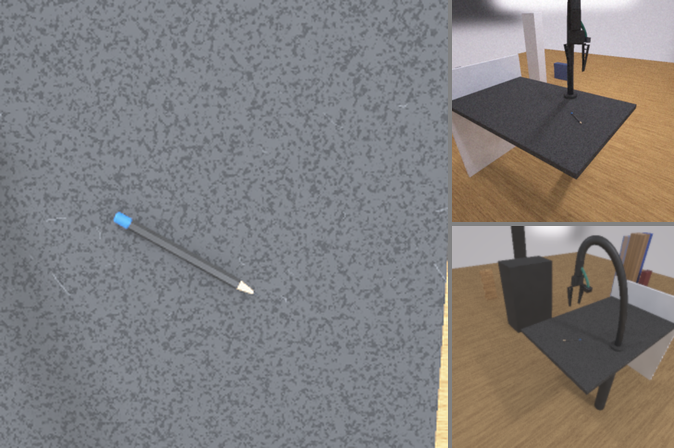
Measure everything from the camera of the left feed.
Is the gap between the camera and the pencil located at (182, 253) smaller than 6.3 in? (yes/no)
no

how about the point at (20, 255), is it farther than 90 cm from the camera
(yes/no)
no

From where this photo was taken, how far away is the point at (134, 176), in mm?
about 360 mm

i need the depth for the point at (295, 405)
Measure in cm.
about 39.6 cm

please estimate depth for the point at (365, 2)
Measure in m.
about 0.358 m

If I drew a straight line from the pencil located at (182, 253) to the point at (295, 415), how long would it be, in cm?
about 16.7 cm

